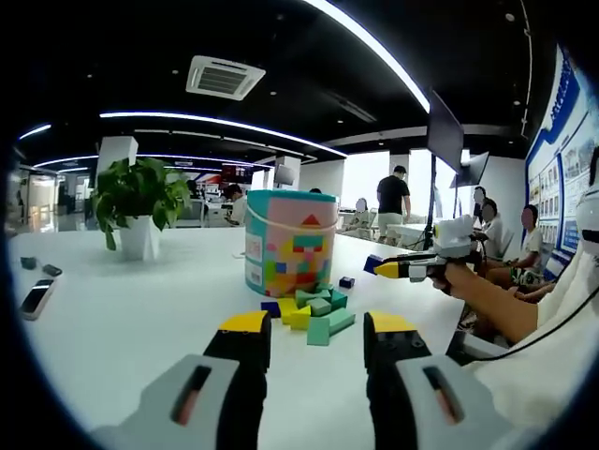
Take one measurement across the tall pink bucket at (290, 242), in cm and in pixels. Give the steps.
True size ≈ 17.5 cm
Edges: (245, 242), (333, 245)
Apparent size = √((333 - 245)² + (245 - 242)²) = 88 px
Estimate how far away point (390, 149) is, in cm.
476.4
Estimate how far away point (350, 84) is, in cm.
246.3
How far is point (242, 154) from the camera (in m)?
6.166
